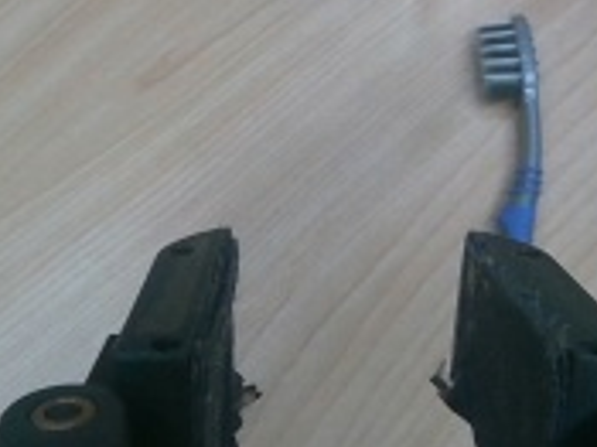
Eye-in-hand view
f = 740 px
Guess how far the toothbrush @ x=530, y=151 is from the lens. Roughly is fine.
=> 234mm
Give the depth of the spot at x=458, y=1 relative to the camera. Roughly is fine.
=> 265mm
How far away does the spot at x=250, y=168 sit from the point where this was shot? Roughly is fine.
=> 247mm
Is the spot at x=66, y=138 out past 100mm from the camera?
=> yes
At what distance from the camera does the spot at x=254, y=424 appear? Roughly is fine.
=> 216mm
